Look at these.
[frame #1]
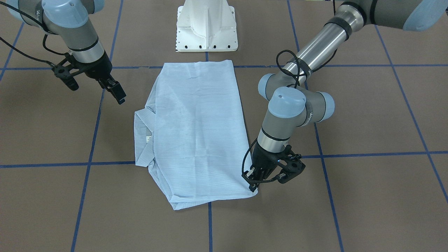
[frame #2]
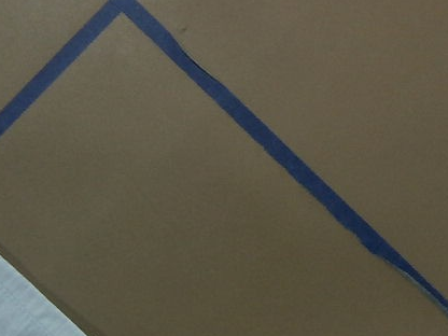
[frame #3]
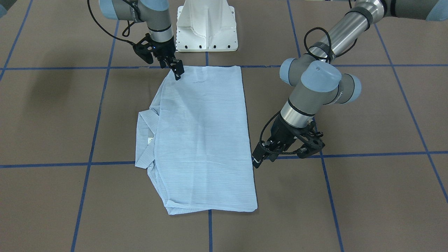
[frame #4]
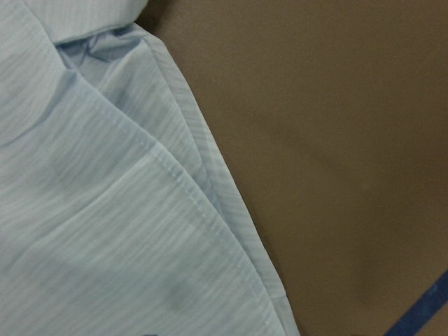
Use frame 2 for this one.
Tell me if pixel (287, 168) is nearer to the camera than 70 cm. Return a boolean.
true
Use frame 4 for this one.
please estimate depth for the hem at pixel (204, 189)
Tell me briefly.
The distance from the camera to the hem at pixel (204, 189) is 16.9 cm.
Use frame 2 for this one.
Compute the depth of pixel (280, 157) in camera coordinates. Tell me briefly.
Pixel (280, 157) appears at a camera distance of 26.8 cm.
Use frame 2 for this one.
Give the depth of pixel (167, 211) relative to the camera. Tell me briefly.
Measured from the camera, pixel (167, 211) is 26.6 cm away.
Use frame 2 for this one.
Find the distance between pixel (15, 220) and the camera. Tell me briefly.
Pixel (15, 220) lies at roughly 26.5 cm from the camera.
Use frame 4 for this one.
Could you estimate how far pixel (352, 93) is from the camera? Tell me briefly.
The range from the camera to pixel (352, 93) is 16.5 cm.
